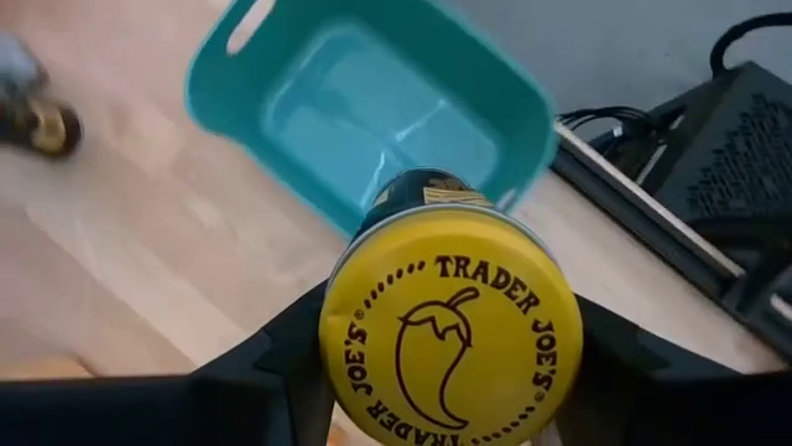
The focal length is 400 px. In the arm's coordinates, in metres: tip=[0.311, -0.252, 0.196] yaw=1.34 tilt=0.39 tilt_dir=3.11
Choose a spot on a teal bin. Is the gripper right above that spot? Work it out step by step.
Teal bin: at (373, 104)
Going straight down, the gripper lands at: (437, 293)
Error right in the picture ≈ -0.047 m
Error up in the picture ≈ 0.115 m
Picture right, in the arm's axes = (cos(yaw), sin(yaw)) = (cos(1.34), sin(1.34)) = (0.229, 0.973)
Picture up, in the arm's axes = (-sin(yaw), cos(yaw)) = (-0.973, 0.229)
Move = error right × picture right + error up × picture up = -0.047 × (0.229, 0.973) + 0.115 × (-0.973, 0.229) = (-0.123, -0.019) m
New position = tip + move = (0.311, -0.252) + (-0.123, -0.019) = (0.188, -0.271) m
Distance to move = √((-0.123)² + (-0.019)²) = 0.124 m
Lined up (within 0.02 m)? 0.124 ≥ 0.02, so no
